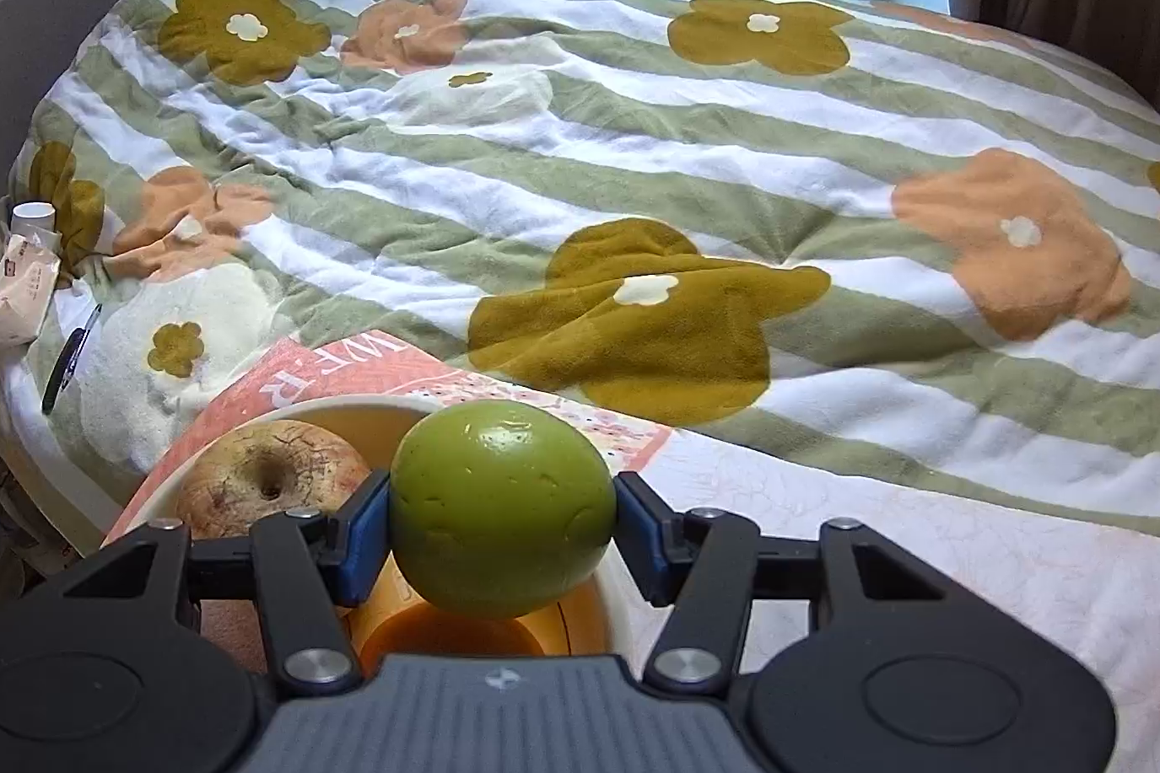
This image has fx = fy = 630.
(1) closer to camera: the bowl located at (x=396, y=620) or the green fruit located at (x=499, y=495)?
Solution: The green fruit
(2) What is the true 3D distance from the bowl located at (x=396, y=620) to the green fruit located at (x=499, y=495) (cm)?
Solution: 7.2 centimetres
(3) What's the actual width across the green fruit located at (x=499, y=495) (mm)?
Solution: 46 millimetres
